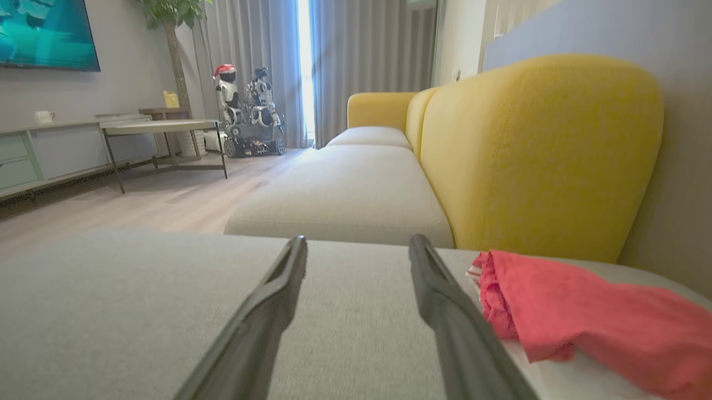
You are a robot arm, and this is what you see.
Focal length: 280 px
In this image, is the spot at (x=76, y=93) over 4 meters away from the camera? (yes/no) No.
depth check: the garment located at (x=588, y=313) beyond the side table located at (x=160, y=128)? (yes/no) No.
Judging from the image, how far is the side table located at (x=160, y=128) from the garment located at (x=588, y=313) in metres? The garment located at (x=588, y=313) lies at a distance from the side table located at (x=160, y=128) of about 2.36 meters.
